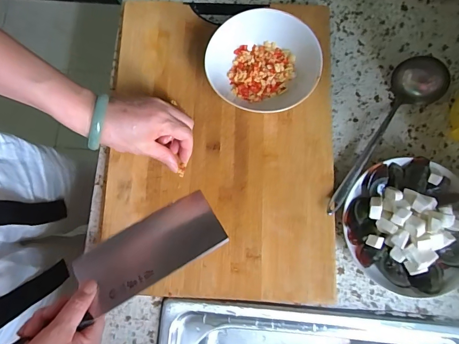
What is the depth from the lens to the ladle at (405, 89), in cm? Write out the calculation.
Edges: (450, 73), (327, 207)
Actual size across the view ~ 23.8 cm
Size in the image = sqrt((450 - 327)**2 + (207 - 73)**2) = 182 px
Focal length ~ 340 px
Distance from the camera = focal length * actual size / size in the image = 340 * 23.8 / 182 = 44.5 cm
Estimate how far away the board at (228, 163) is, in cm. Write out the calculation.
Edges: (186, 4), (186, 299)
Actual size across the view ~ 39.6 cm
Size in the image = 299 - 4 = 295 px
Distance from the camera = focal length * actual size / size in the image = 340 * 39.6 / 295 = 45.6 cm
